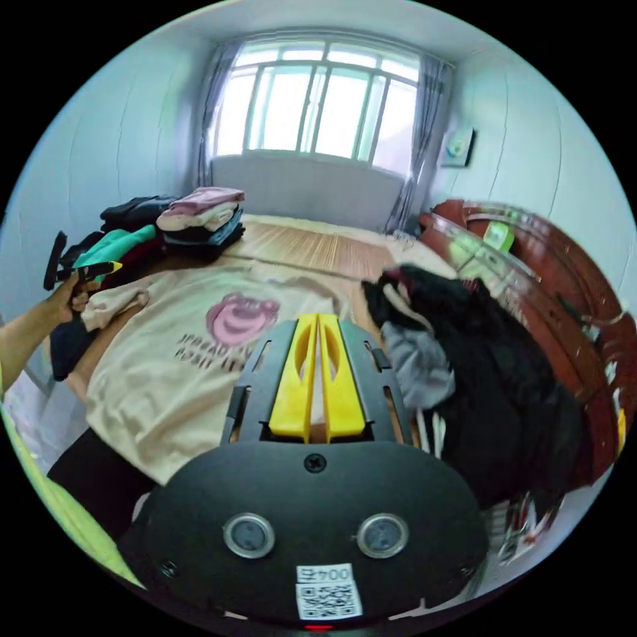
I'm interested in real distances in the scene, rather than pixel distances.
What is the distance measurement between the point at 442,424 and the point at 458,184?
2133mm

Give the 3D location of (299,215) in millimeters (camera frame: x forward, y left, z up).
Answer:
(1972, 185, 1261)

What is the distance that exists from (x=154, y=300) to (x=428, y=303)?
37.18 inches

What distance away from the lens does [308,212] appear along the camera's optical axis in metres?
1.957

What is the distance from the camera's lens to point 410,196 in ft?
5.531

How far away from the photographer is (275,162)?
1632 millimetres

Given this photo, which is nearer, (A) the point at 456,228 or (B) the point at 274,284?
(B) the point at 274,284

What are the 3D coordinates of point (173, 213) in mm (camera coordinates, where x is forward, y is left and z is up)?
(568, 600, 463)

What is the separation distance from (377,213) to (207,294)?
2.074 m

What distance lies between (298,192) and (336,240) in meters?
1.211

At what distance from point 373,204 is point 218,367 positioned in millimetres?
2228

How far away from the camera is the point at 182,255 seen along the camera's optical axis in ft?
2.302

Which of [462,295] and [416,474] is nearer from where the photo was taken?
[416,474]

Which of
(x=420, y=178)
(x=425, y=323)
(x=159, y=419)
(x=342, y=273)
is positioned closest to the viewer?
(x=159, y=419)

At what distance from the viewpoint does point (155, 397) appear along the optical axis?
0.951 ft

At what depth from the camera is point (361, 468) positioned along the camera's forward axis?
4.3 cm

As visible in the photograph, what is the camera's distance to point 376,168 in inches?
62.52

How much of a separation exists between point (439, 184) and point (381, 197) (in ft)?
2.349

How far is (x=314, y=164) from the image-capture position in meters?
1.629

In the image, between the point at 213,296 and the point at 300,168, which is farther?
the point at 300,168

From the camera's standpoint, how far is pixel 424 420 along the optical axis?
1.145 feet

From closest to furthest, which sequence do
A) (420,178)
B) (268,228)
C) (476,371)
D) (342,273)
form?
(476,371) → (342,273) → (268,228) → (420,178)

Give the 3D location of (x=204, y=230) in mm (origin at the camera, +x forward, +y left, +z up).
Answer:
(655, 475, 394)
